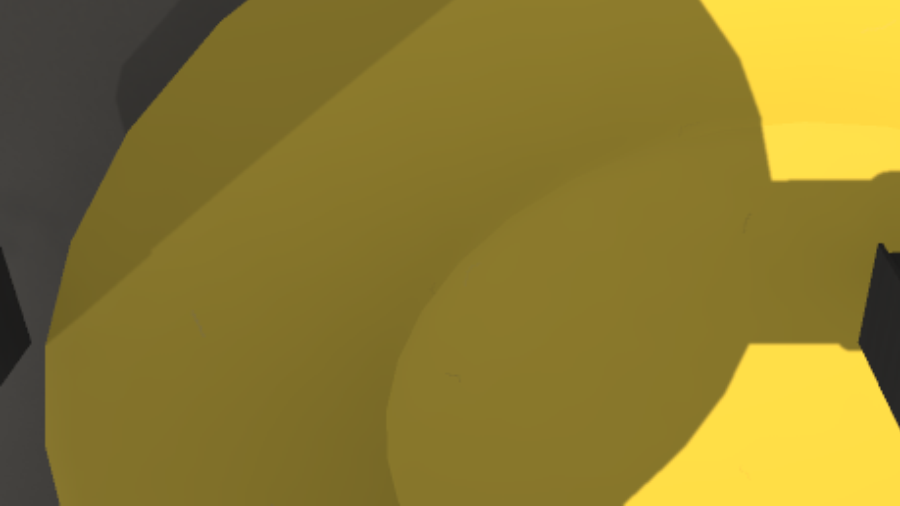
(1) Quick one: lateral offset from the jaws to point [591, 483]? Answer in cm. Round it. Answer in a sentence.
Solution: The sideways correction needed to align the end effector with point [591, 483] is 2cm to the right.
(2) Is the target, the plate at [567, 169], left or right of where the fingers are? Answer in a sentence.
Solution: Relative to the gripper, the plate at [567, 169] is on the right.
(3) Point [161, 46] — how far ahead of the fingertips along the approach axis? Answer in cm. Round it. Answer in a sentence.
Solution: To be level with point [161, 46], the gripper must still advance 1cm.
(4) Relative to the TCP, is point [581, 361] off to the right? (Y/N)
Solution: Y.
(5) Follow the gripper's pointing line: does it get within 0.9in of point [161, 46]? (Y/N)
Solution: N.
